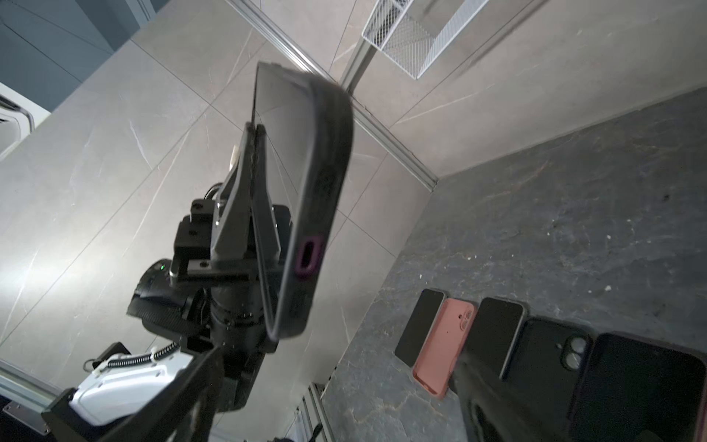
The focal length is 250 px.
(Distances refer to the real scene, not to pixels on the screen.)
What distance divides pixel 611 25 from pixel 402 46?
29.7cm

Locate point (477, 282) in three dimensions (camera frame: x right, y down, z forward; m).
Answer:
(0.252, 0.103, 0.446)

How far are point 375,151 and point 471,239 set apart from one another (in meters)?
0.442

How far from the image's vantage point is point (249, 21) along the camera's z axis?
75.0 centimetres

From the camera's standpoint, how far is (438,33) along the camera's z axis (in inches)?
19.56

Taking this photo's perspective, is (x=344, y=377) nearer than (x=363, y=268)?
Yes

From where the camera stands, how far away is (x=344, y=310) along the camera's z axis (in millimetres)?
778

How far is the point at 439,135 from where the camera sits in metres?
0.710

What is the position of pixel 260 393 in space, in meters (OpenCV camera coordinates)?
(-0.218, 0.452, 0.696)

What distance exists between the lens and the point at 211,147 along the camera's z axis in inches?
27.52

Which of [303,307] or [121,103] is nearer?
[303,307]

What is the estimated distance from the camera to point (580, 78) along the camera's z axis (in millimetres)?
420

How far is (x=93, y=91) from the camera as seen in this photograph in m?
0.629

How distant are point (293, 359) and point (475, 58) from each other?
829 millimetres

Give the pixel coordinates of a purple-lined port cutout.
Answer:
(308,257)

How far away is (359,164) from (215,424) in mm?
806

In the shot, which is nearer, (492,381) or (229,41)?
(492,381)

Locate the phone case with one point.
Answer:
(325, 179)

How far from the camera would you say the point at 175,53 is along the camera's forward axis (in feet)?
2.262
